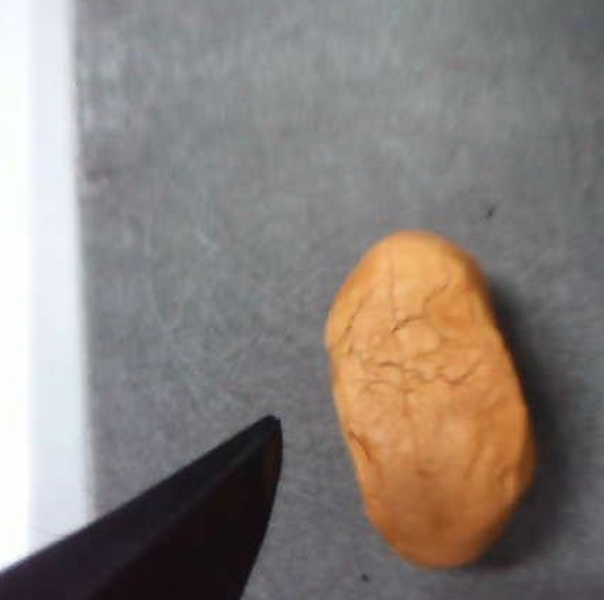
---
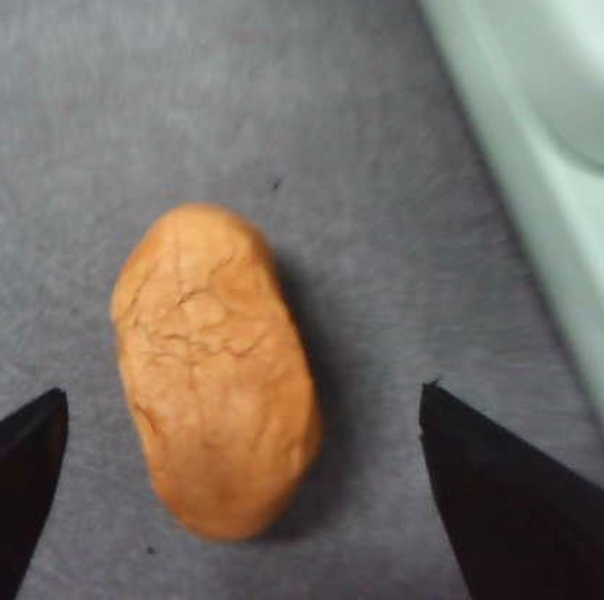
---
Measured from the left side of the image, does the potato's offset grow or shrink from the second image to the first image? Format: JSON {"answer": "grow"}
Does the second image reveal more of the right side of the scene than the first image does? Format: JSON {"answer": "yes"}
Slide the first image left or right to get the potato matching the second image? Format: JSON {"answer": "left"}
